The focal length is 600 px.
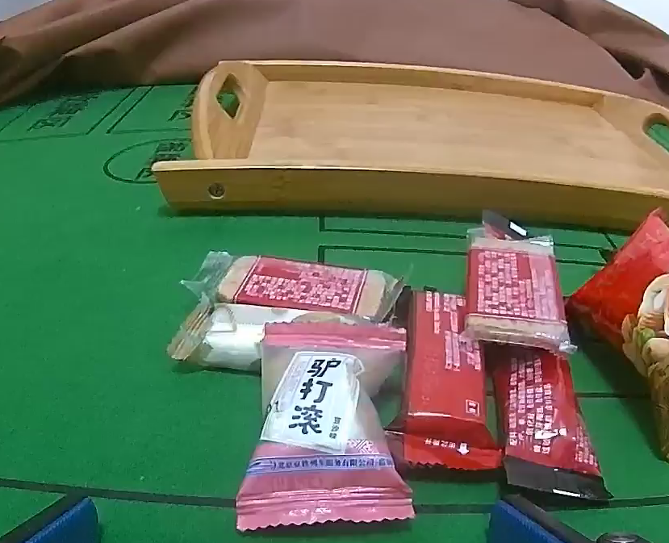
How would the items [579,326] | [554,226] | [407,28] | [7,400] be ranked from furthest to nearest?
[407,28]
[554,226]
[579,326]
[7,400]

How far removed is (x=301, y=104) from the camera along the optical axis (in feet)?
1.451

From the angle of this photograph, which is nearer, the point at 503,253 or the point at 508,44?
the point at 503,253

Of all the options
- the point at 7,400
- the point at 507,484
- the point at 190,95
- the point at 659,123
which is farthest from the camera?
the point at 190,95

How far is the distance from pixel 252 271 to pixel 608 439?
0.152 m

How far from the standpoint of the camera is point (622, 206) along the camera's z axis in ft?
0.999

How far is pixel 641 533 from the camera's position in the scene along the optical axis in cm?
14.9

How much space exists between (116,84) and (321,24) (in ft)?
0.665

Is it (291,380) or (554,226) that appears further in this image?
(554,226)

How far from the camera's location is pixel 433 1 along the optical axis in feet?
1.969

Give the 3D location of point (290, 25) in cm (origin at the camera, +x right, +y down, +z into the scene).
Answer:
(-3.8, -23.0, 52.6)

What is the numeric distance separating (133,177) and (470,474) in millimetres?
270

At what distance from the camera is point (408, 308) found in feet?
0.745

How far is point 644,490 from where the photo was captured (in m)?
0.163

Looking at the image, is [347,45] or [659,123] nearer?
[659,123]

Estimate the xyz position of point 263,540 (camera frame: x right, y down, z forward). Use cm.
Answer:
(-1.8, 7.0, 14.6)

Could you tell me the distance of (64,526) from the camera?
112 millimetres

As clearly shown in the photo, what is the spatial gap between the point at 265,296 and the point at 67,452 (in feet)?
0.315

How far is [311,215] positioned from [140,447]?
0.541 ft

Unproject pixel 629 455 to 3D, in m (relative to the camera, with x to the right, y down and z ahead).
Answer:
(0.098, 0.057, 0.175)

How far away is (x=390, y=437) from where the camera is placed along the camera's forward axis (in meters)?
0.169

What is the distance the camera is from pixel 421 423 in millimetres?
168

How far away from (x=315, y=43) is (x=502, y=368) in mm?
410
